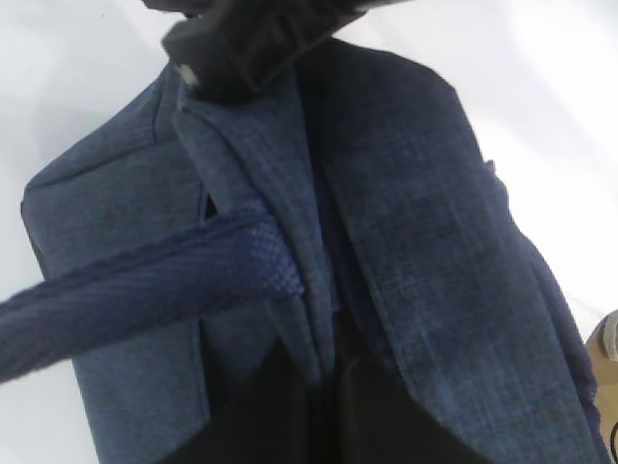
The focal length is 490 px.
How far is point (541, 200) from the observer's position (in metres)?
0.380

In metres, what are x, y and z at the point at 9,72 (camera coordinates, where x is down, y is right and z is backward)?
(-0.081, -0.153, -0.250)

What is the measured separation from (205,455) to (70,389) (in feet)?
0.731

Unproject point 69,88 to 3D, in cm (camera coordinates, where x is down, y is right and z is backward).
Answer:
(-7.6, -12.6, -25.8)

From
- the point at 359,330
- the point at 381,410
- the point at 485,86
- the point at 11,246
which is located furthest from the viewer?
the point at 485,86

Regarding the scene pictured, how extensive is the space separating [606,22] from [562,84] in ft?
0.279

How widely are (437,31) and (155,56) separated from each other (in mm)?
201

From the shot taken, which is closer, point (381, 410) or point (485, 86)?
point (381, 410)

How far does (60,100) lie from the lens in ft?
0.840

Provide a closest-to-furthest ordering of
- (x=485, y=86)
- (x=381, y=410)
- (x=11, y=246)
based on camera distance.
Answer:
(x=381, y=410)
(x=11, y=246)
(x=485, y=86)

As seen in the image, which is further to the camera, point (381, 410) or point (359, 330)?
point (359, 330)

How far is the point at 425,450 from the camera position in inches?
2.58

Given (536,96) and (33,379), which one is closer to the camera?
(33,379)

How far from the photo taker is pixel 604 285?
1.314ft

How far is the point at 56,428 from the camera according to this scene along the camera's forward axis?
0.821 feet

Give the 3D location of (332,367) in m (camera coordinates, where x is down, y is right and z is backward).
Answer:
(0.025, 0.004, -0.091)

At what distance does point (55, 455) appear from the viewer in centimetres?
25.0

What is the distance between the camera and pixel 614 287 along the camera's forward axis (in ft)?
1.328

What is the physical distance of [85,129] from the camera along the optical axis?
0.258 metres

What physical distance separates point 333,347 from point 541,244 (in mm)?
331

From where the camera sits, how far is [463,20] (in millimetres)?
361

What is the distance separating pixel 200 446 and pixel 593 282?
410mm

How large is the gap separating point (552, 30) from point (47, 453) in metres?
0.452
